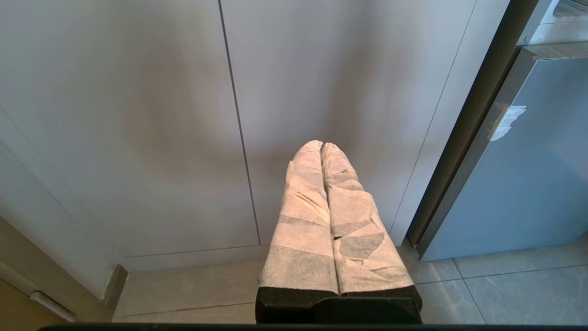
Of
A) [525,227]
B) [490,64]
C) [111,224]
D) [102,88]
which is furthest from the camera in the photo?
[525,227]

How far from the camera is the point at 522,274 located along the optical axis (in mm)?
1055

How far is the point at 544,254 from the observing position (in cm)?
110.4

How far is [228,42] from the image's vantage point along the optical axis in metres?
0.537

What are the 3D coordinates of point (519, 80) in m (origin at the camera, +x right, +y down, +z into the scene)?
(0.450, -0.169, 0.590)

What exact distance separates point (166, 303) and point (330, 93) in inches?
32.26

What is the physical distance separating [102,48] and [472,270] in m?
1.249

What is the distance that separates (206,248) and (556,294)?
1.171 m

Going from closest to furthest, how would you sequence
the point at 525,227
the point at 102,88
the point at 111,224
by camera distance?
1. the point at 102,88
2. the point at 111,224
3. the point at 525,227

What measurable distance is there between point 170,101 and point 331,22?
340 mm

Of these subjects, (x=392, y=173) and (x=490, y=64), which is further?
(x=392, y=173)

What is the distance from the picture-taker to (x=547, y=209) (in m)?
0.918

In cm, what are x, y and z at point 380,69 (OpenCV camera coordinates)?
(18.2, -19.7, 61.2)

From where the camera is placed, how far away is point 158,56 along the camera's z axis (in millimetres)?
537

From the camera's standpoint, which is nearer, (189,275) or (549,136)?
(549,136)

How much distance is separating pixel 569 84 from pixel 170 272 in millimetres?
1168

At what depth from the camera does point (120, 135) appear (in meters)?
0.635

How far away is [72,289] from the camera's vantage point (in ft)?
2.428

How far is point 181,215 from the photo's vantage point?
0.844m

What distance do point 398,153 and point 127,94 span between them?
25.04 inches

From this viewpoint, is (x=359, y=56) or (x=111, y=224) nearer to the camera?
(x=359, y=56)

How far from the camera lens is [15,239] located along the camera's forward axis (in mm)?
596

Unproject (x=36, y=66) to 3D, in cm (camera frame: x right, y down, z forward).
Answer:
(-42.6, -16.8, 51.7)
